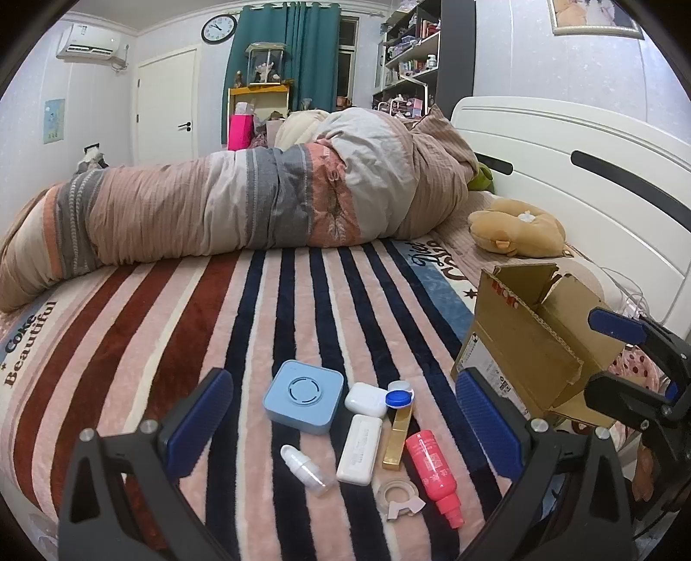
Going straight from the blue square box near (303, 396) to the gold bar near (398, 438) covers 11.7 centimeters.
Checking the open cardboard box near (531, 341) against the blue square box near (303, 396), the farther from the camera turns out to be the blue square box.
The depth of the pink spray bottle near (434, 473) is 20.7 centimeters.
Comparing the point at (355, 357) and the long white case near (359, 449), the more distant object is the point at (355, 357).
